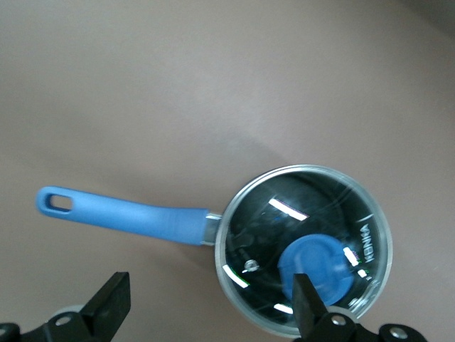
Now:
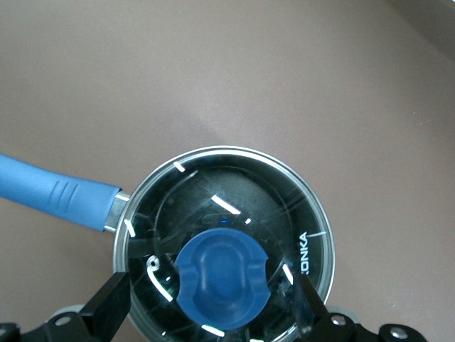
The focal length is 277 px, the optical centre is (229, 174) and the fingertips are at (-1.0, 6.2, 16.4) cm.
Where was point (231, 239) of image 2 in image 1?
[317, 242]
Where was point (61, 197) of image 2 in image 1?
[169, 225]
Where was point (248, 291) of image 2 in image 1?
[334, 277]
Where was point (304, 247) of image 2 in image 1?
[366, 236]
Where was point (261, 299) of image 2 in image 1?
[346, 281]
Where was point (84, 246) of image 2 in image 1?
[172, 256]
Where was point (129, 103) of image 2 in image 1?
[188, 132]
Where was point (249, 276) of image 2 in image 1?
[333, 267]
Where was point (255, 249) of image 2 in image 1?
[335, 247]
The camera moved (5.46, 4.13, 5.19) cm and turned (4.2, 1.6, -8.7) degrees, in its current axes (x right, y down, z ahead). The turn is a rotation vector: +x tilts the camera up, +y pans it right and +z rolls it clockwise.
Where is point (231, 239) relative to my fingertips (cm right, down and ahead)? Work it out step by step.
In image 1: (317, 242)
Lens distortion: small
Without the rotation = (317, 242) rotated by (-4.2, -1.6, 8.7) degrees = (298, 276)
Disparity in x = 298 − 231 = 67 px
Pixels from centre = 298 − 229 = 69 px
Depth = (focal length × move right − pixels from centre × move ahead) / disparity = (277 × 5.46 − 69 × 5.19) / 67 = (1512.42 − 358.11) / 67 = 1154.31 / 67 = 17.2 cm
Right of the camera = (x − centre x) × depth / focal length = (231 − 229) × 17.2 / 277 = 0.1 cm
Down from the camera = (y − centre y) × depth / focal length = (239 − 174) × 17.2 / 277 = 4.0 cm
From the fingertips = (right, down, depth) − fingertips = (0.1, 4.0, 17.2) − (-1.0, 6.2, 16.4) = (1.1, -2.2, 0.8) cm
Would closing now pinch that exact spot? no
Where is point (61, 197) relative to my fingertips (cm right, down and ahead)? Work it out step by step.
In image 1: (169, 225)
Lens distortion: small
Without the rotation = (169, 225) rotated by (-4.2, -1.6, 8.7) degrees = (151, 236)
Disparity in x = 151 − 61 = 90 px
Pixels from centre = 151 − 229 = -78 px
Depth = (focal length × move right − pixels from centre × move ahead) / disparity = (277 × 5.46 − (-78) × 5.19) / 90 = (1512.42 − (-404.82)) / 90 = 1917.24 / 90 = 21.3 cm
Right of the camera ≈ -13.1 cm
Down from the camera ≈ 1.8 cm
From the fingertips = (right, down, depth) − fingertips = (-13.1, 1.8, 21.3) − (-1.0, 6.2, 16.4) = (-12.1, -4.4, 4.9) cm
Would closing now pinch that exact spot? no
